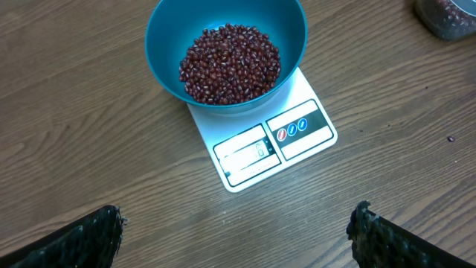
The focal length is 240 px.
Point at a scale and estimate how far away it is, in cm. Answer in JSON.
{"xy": [263, 138], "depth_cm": 29.7}
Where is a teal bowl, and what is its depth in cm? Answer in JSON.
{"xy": [181, 18], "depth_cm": 28.8}
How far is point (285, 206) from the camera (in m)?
0.291
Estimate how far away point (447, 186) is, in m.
0.282
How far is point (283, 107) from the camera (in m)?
0.303
